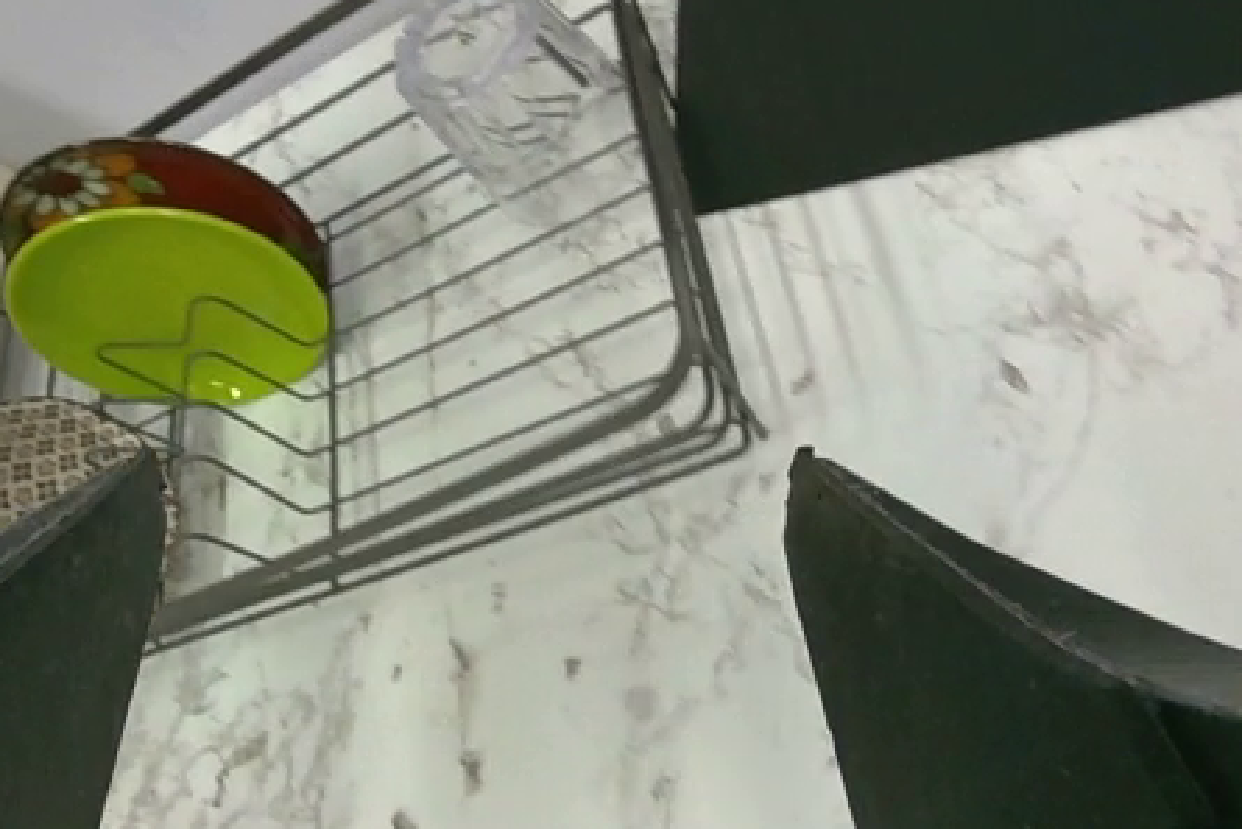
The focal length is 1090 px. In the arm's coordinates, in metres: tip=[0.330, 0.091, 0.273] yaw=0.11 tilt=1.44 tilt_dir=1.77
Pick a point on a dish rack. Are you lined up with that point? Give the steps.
Dish rack: pixel (526, 372)
Spot straight below the gripper: (936, 764)
Error right in the image ≈ -0.140 m
Error up in the image ≈ 0.179 m
Image right, in the arm's axes = (cos(yaw), sin(yaw)) = (cos(0.11), sin(0.11)) = (0.994, 0.110)
Image up, in the arm's axes = (-sin(yaw), cos(yaw)) = (-0.110, 0.994)
Move = error right × image right + error up × image up = -0.140 × (0.994, 0.110) + 0.179 × (-0.110, 0.994) = (-0.159, 0.163) m
New position = tip + move = (0.330, 0.091) + (-0.159, 0.163) = (0.171, 0.254) m
Length of the move = √((-0.159)² + 0.163²) = 0.228 m
Lined up (within 0.02 m)? 0.228 ≥ 0.02, so no
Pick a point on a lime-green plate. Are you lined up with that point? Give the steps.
Lime-green plate: pixel (146, 302)
Spot straight below the gripper: (936, 764)
Error right in the image ≈ -0.290 m
Error up in the image ≈ 0.219 m
Image right, in the arm's axes = (cos(yaw), sin(yaw)) = (cos(0.11), sin(0.11)) = (0.994, 0.110)
Image up, in the arm's axes = (-sin(yaw), cos(yaw)) = (-0.110, 0.994)
Move = error right × image right + error up × image up = -0.290 × (0.994, 0.110) + 0.219 × (-0.110, 0.994) = (-0.312, 0.186) m
New position = tip + move = (0.330, 0.091) + (-0.312, 0.186) = (0.018, 0.277) m
Length of the move = √((-0.312)² + 0.186²) = 0.363 m
Lined up (within 0.02 m)? 0.363 ≥ 0.02, so no
